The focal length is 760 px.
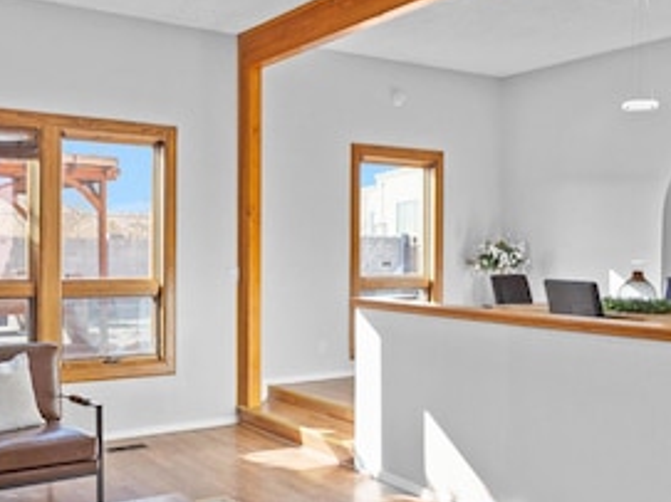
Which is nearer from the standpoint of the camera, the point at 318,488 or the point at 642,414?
the point at 642,414

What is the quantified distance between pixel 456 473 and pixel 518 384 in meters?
0.64

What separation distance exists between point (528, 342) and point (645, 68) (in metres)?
3.98

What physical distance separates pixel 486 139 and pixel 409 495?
454 cm

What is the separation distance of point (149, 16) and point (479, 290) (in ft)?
14.3

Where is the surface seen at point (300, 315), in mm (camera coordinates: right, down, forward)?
(-330, 555, 6604)

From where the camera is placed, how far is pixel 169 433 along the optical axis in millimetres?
5505

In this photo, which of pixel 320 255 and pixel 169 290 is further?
pixel 320 255

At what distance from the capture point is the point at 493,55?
718 centimetres

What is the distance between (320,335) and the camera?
22.1 feet

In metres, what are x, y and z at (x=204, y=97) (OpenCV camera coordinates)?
(-1.02, -1.18, 5.77)

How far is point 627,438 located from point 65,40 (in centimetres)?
408

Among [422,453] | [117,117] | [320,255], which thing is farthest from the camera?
[320,255]

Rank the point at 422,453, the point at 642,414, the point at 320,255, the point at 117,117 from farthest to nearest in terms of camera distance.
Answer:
1. the point at 320,255
2. the point at 117,117
3. the point at 422,453
4. the point at 642,414

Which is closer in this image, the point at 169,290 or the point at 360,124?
the point at 169,290

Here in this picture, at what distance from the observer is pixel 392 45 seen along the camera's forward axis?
6.72m

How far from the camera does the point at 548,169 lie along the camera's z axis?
780 cm

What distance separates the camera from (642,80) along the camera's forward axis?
7.07m

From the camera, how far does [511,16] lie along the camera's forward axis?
19.5ft

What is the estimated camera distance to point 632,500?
3551mm

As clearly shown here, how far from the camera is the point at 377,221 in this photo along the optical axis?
7.35m

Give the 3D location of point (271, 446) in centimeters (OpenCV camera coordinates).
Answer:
(-47, 137, 533)

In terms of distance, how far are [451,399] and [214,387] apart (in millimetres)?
2221
